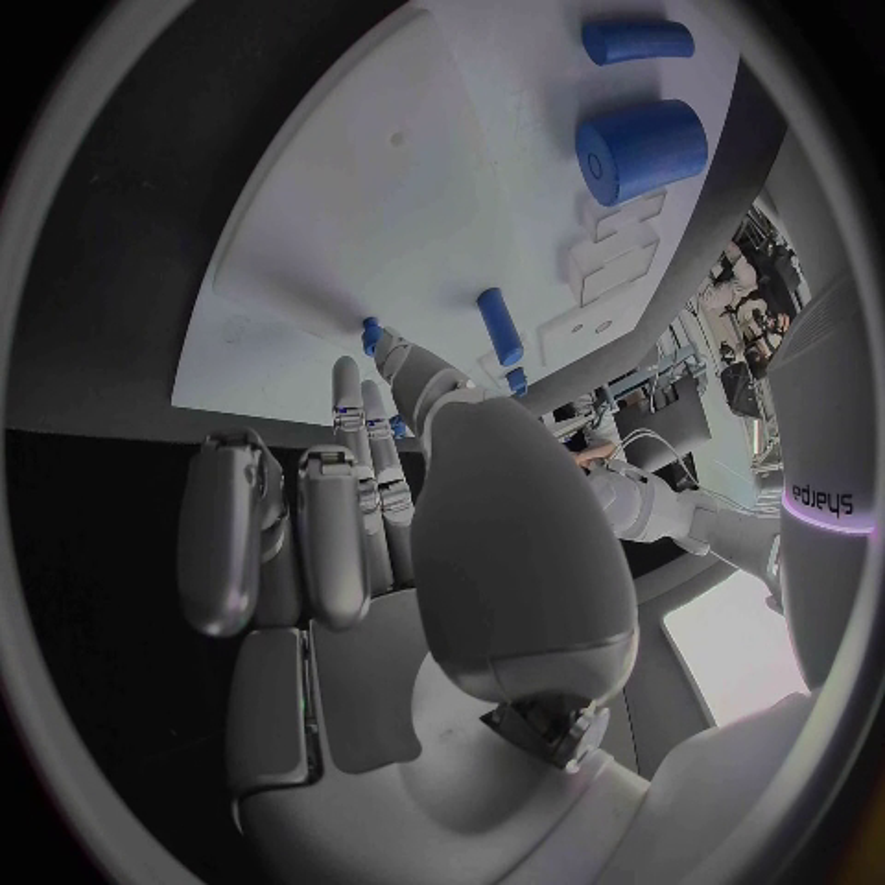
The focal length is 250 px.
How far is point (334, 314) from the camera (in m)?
0.121
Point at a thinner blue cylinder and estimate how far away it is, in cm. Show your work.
Pixel: (493, 305)
Opposite edges: (487, 289), (514, 362)
Apparent span = sqrt((514 - 487)^2 + (362 - 289)^2) = 78 px
Physical span: about 4.1 cm
Distance = focal length * physical span / apparent span = 250 * 4.1 / 78 = 13.1 cm
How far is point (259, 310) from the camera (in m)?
0.102
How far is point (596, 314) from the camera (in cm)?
20.9
